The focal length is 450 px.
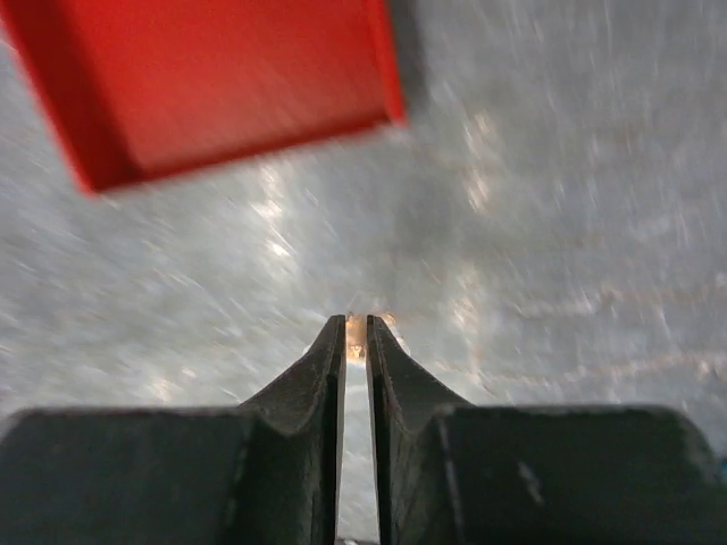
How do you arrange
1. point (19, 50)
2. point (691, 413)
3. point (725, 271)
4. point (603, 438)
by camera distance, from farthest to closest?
point (691, 413) → point (725, 271) → point (19, 50) → point (603, 438)

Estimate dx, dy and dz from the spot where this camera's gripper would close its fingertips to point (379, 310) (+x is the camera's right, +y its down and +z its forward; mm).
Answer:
(11, -1, 60)

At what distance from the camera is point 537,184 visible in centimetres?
17.7

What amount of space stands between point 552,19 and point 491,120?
0.124 feet

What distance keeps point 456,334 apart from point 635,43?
13.3 centimetres

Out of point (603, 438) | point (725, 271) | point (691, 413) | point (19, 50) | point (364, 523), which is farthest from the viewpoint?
point (364, 523)

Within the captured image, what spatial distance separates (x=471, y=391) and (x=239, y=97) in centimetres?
17.2

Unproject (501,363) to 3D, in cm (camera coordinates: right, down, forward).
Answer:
(6.8, 4.4, 21.4)

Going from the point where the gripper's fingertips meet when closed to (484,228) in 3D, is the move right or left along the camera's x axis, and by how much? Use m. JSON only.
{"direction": "right", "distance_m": 0.054}

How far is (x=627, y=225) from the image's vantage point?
180 mm

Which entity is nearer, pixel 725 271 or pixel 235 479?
pixel 235 479

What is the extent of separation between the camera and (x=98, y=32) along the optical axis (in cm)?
16.9

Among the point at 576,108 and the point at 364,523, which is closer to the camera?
the point at 576,108

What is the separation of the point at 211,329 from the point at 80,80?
0.122 metres

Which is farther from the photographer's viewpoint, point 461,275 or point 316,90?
point 461,275

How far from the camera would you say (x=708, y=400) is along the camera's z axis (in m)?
0.211

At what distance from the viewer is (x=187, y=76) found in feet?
0.564

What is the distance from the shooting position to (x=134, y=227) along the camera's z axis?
204 millimetres

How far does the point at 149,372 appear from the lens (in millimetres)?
241

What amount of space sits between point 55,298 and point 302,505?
223mm

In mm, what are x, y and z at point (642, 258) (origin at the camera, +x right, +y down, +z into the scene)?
(118, -6, 185)

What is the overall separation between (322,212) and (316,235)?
11mm

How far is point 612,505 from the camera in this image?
0.098 ft

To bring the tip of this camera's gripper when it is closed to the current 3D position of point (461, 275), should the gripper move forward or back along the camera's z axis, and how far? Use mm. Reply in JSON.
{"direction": "forward", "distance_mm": 48}

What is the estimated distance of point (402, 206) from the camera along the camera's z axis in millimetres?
186

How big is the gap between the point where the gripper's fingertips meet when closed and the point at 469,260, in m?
0.070

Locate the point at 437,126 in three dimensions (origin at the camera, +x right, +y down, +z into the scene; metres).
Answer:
(0.030, -0.057, 0.171)
